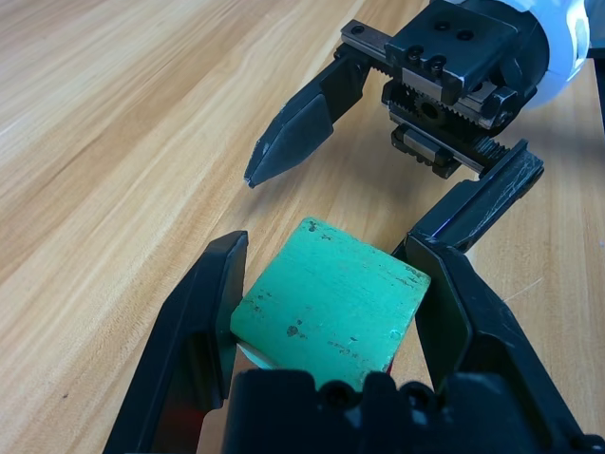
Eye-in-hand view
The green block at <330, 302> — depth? I'd say 0.09 m.
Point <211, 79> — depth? I'd say 0.30 m.
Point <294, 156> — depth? I'd say 0.18 m.
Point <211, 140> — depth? I'd say 0.26 m.
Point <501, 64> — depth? I'd say 0.14 m.
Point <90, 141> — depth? I'd say 0.25 m.
